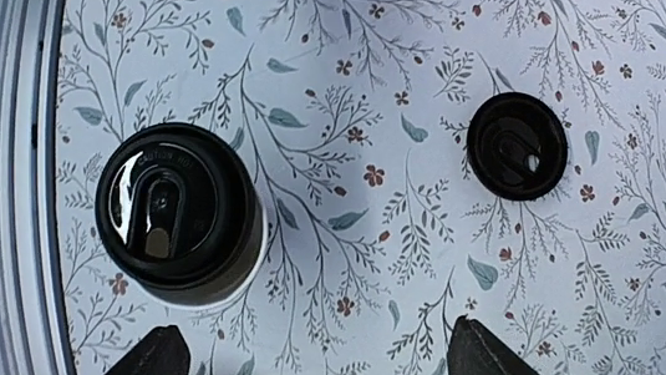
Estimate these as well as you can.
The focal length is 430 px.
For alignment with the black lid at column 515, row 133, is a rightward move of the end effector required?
yes
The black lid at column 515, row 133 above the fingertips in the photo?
yes
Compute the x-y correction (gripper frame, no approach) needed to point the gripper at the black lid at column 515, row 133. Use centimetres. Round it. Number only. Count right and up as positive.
17, -6
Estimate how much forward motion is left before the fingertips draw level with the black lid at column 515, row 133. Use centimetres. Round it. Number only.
23
